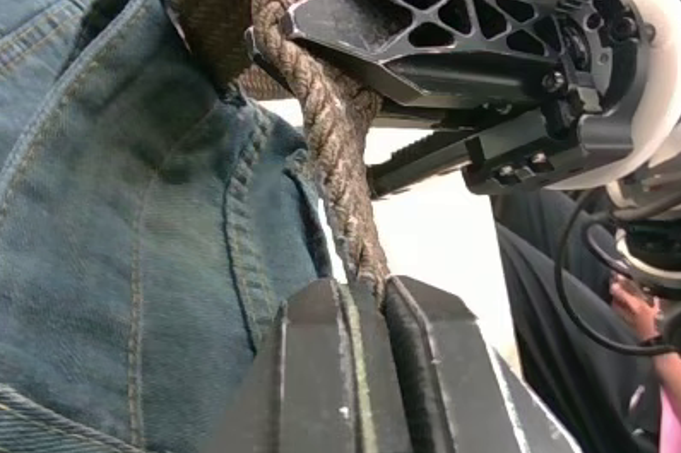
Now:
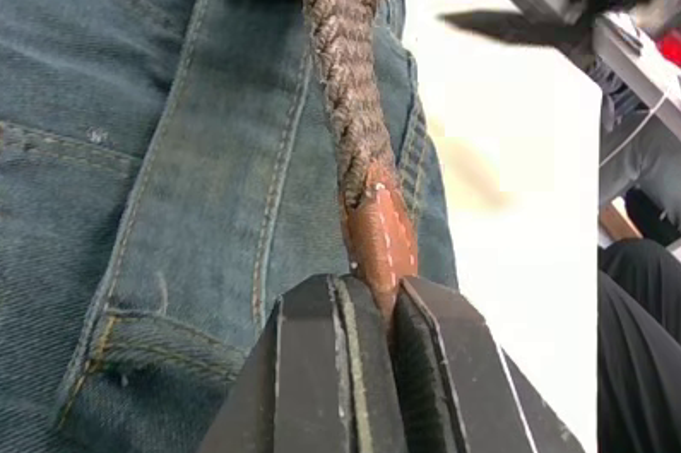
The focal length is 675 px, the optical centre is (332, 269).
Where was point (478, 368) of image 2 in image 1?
on the gripper
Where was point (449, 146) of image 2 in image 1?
hidden
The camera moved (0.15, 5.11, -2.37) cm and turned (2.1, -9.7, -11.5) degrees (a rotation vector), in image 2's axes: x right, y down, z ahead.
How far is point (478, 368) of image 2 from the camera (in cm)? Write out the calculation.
Match in image 1: it moves with the camera, so can't triangulate
Depth: about 6.9 cm
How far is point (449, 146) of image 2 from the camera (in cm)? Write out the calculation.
Match in image 1: hidden, so can't triangulate
Depth: about 31.9 cm
